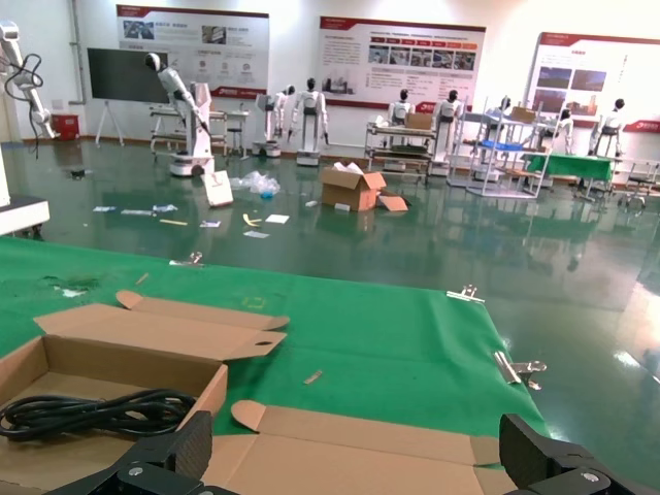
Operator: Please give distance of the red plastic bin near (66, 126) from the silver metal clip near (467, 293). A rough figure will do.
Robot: 7681 millimetres.
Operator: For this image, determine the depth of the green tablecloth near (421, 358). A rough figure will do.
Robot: 618 millimetres.
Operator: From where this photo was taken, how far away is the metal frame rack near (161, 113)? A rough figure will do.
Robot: 6579 millimetres.
